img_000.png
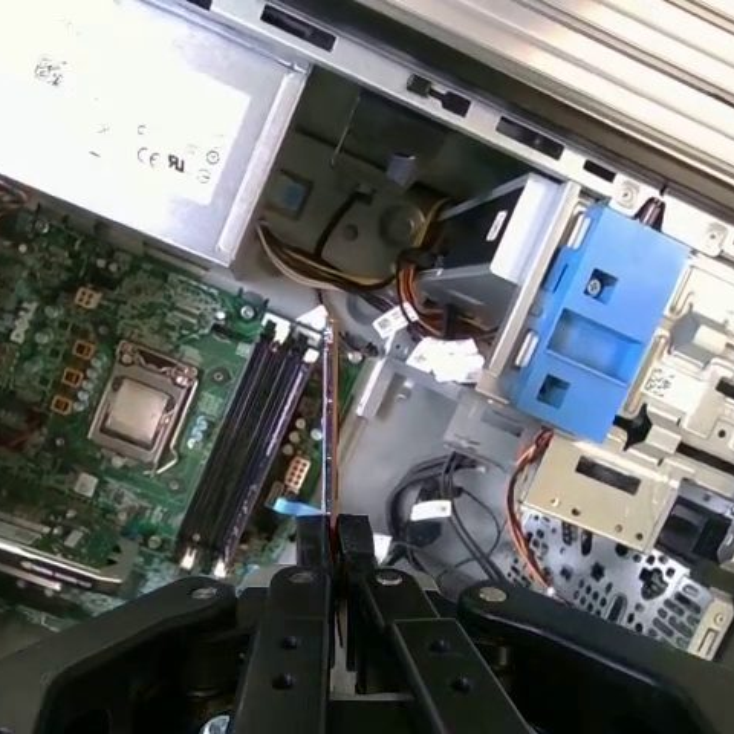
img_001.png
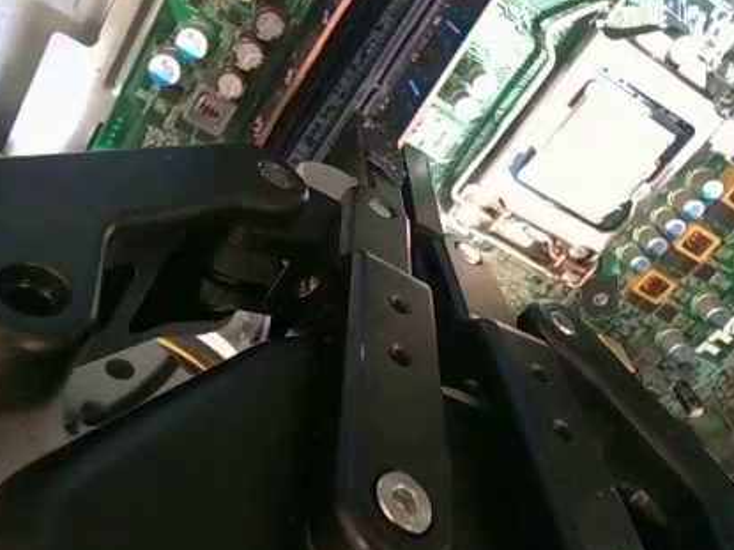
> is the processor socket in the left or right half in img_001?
right
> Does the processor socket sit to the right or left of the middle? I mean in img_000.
left
